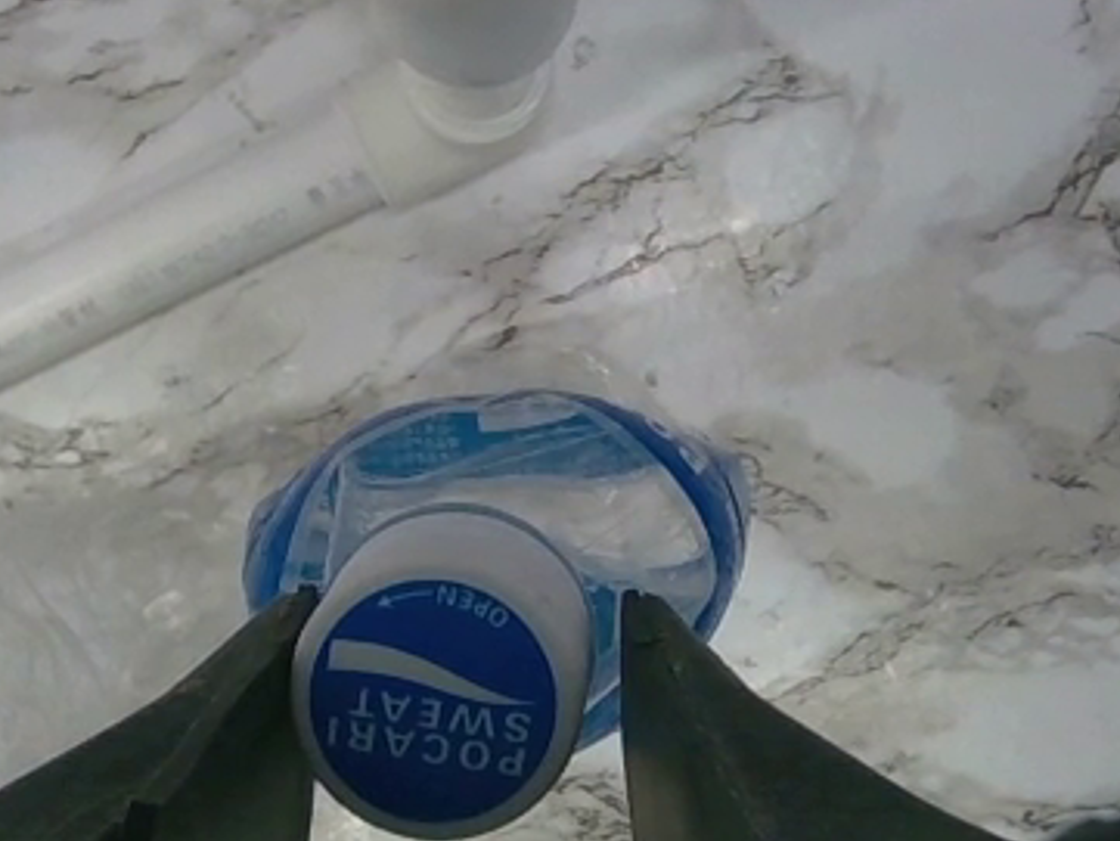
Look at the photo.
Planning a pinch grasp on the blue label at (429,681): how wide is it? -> My estimate is 2.6 centimeters.
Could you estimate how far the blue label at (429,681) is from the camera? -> That's 12.7 centimeters.
